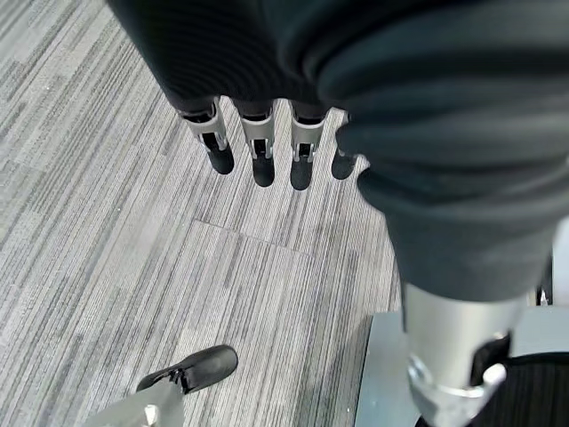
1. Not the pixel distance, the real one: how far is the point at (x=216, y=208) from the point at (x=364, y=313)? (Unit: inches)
16.2 in
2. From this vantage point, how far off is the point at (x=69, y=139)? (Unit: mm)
572 mm
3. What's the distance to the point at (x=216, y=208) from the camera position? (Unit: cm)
61.3 cm
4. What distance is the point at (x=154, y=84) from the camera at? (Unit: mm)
644 mm
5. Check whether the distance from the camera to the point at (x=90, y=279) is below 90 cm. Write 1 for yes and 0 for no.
1
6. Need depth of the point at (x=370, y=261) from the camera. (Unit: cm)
66.8 cm
